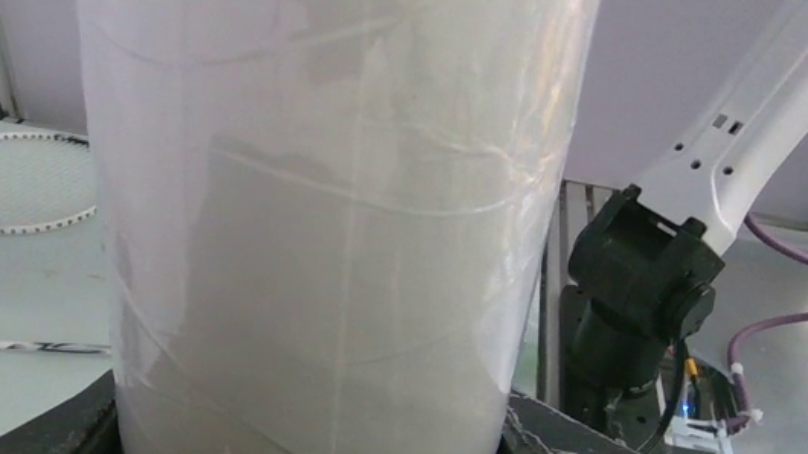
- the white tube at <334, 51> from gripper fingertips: 10.2 centimeters.
